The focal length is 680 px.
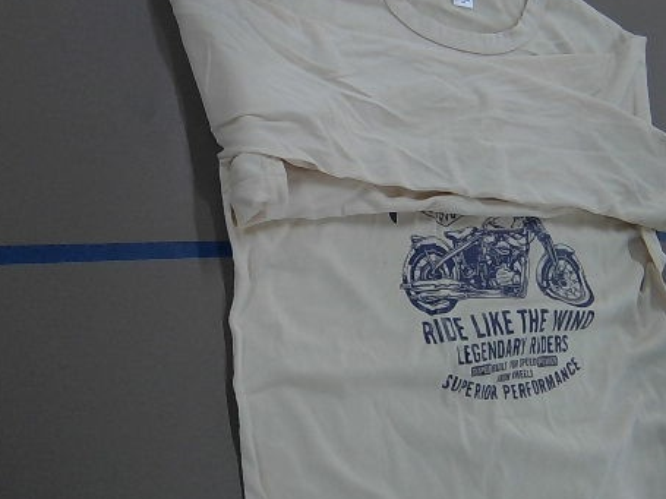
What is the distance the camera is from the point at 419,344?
457mm

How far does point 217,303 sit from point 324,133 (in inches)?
5.21

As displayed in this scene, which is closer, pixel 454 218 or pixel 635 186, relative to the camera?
pixel 454 218

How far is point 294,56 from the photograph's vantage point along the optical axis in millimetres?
465

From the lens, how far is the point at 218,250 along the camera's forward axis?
1.335ft

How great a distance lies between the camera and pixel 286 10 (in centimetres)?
47.0

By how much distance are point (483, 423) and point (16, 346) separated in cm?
29.8

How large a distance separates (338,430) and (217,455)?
0.077 metres

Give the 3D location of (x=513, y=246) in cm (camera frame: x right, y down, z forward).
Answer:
(13.4, -0.2, 51.9)

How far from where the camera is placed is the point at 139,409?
36.3cm

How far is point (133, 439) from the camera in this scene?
1.175 ft

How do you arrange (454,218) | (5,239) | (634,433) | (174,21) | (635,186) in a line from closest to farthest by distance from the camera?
(5,239)
(174,21)
(454,218)
(634,433)
(635,186)

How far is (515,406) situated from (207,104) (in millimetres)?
294

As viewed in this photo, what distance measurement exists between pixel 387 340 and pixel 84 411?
0.192 metres

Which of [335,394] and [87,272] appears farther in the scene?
[335,394]

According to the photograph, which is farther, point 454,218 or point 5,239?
point 454,218

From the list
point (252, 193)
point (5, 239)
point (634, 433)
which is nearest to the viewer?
point (5, 239)

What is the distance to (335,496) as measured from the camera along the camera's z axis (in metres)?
0.405

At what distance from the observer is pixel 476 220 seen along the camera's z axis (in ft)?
1.669

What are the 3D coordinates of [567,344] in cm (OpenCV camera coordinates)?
(17.4, 7.1, 52.2)

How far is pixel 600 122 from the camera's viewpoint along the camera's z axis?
594mm

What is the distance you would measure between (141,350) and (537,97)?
386mm

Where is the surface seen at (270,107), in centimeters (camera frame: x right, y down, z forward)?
(-4.0, -9.1, 43.1)
